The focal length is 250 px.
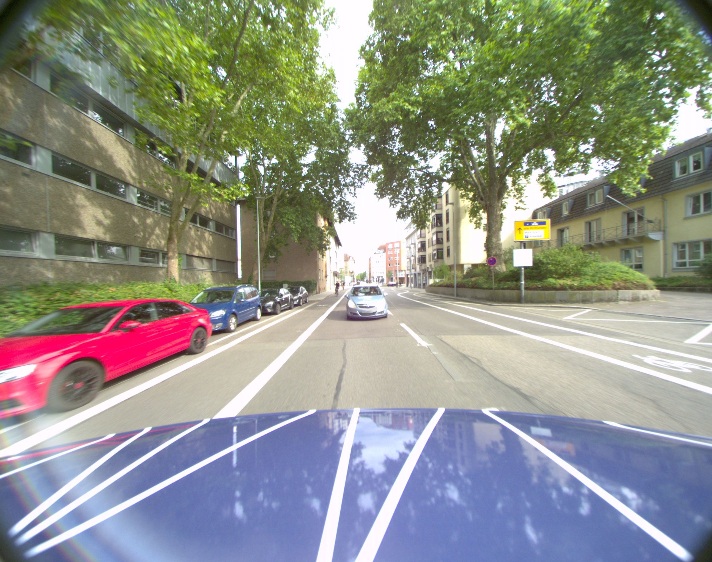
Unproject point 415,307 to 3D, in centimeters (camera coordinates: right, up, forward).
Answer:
(372, -152, 1608)

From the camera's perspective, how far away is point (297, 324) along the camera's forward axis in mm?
10583

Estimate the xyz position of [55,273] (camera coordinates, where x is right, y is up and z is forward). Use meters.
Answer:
(-13.68, 0.48, 11.32)

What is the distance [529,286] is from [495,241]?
5.22 m

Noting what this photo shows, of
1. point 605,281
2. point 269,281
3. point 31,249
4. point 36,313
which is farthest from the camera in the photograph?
point 269,281

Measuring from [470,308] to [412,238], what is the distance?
4707 cm

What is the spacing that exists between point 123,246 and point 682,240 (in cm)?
3757

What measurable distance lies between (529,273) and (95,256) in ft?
81.4

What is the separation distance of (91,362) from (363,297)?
9159 mm

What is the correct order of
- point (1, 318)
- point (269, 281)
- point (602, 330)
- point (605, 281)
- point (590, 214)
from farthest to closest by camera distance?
point (269, 281) → point (590, 214) → point (605, 281) → point (602, 330) → point (1, 318)

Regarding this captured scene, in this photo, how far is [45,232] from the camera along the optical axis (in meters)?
11.0

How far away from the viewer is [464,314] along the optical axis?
41.6 ft

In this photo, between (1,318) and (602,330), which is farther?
(602,330)

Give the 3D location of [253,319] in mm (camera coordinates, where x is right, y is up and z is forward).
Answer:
(-4484, -1517, 10765)

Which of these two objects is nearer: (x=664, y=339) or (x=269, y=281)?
(x=664, y=339)

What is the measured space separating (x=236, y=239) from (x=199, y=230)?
6734 millimetres

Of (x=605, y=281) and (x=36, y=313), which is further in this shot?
(x=605, y=281)

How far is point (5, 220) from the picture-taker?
9745 mm

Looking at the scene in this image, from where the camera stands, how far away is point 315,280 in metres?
31.1

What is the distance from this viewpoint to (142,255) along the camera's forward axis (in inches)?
770

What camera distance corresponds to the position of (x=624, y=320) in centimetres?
984

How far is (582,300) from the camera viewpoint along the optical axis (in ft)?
43.7

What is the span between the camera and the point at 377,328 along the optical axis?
919 cm
